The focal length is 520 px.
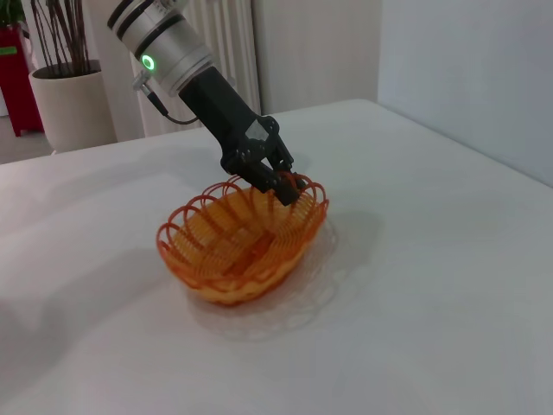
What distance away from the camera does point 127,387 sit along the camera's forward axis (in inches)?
13.70

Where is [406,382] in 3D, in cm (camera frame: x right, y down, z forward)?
(8.0, 11.1, 33.7)

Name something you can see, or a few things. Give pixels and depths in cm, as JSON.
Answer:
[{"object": "basket", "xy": [234, 251], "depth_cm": 48.5}, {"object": "radiator", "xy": [226, 44], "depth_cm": 191.7}, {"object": "potted plant", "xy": [70, 98], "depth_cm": 182.9}]

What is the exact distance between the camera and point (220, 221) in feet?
1.68

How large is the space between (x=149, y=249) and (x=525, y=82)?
17.12 inches

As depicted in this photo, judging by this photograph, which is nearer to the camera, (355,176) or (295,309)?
(295,309)

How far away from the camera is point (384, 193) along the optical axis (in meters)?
0.57

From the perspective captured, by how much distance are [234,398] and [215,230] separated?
201mm

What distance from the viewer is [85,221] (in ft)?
1.81

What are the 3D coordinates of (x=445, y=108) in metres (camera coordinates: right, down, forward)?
(0.220, -0.135, 0.709)

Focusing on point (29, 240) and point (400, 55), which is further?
point (400, 55)

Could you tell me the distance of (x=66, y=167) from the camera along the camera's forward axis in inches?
27.17

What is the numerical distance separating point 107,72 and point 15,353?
1.68 metres

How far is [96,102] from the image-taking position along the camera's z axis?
190.0 centimetres

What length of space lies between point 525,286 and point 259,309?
21.0 cm

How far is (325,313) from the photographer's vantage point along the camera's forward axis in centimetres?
40.0

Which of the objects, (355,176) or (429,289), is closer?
(429,289)

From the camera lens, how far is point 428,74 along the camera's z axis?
0.73m
